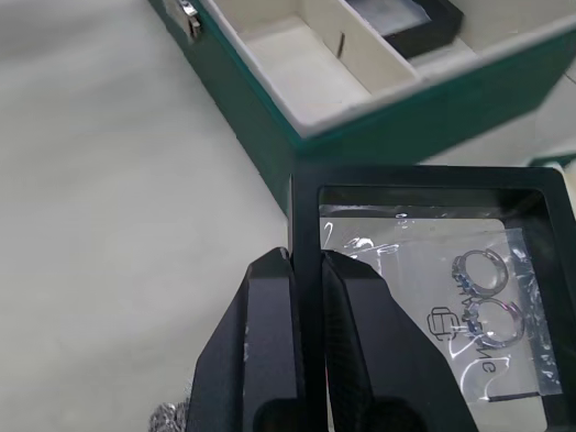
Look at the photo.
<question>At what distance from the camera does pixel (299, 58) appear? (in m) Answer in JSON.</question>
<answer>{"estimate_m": 0.271}</answer>
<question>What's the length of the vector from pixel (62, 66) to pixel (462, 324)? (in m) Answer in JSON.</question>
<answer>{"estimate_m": 0.272}</answer>
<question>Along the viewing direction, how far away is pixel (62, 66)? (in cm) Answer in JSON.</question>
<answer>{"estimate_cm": 26.5}</answer>
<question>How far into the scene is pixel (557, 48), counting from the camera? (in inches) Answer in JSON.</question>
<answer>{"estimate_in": 8.2}</answer>
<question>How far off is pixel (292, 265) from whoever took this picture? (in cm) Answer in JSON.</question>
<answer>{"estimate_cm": 10.1}</answer>
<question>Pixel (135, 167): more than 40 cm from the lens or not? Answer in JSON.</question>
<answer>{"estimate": false}</answer>
